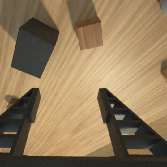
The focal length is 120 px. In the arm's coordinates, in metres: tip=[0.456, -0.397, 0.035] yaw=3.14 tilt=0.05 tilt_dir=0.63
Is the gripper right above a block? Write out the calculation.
Block: at (34, 47)
Where the gripper would land: (71, 45)
Error right in the image ≈ -0.043 m
Error up in the image ≈ 0.019 m
Image right, in the arm's axes = (cos(yaw), sin(yaw)) = (cos(3.14), sin(3.14)) = (-1.000, 0.002)
Image up, in the arm's axes = (-sin(yaw), cos(yaw)) = (-0.002, -1.000)
Move = error right × image right + error up × image up = -0.043 × (-1.000, 0.002) + 0.019 × (-0.002, -1.000) = (0.043, -0.019) m
Target = tip + move = (0.456, -0.397) + (0.043, -0.019) = (0.499, -0.416) m
Length of the move = √(0.043² + (-0.019)²) = 0.047 m
Lined up (within 0.02 m)? 0.047 ≥ 0.02, so no
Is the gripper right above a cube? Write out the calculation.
Cube: at (89, 33)
Where the gripper would land: (71, 45)
Error right in the image ≈ 0.022 m
Error up in the image ≈ 0.028 m
Image right, in the arm's axes = (cos(yaw), sin(yaw)) = (cos(3.14), sin(3.14)) = (-1.000, 0.002)
Image up, in the arm's axes = (-sin(yaw), cos(yaw)) = (-0.002, -1.000)
Move = error right × image right + error up × image up = 0.022 × (-1.000, 0.002) + 0.028 × (-0.002, -1.000) = (-0.022, -0.028) m
Target = tip + move = (0.456, -0.397) + (-0.022, -0.028) = (0.434, -0.425) m
Length of the move = √((-0.022)² + (-0.028)²) = 0.036 m
Lined up (within 0.02 m)? 0.036 ≥ 0.02, so no
